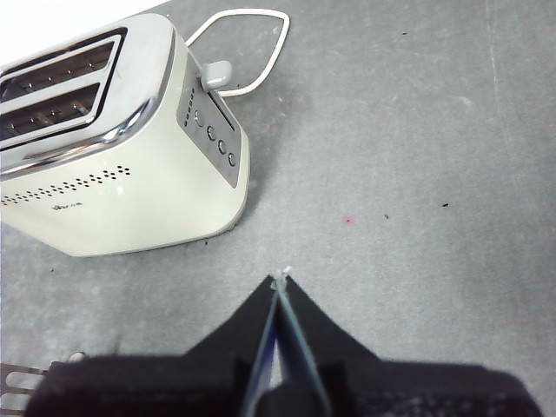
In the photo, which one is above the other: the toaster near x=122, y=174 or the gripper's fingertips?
the toaster near x=122, y=174
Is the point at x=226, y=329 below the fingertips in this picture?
yes
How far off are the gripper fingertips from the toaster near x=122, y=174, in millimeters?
227
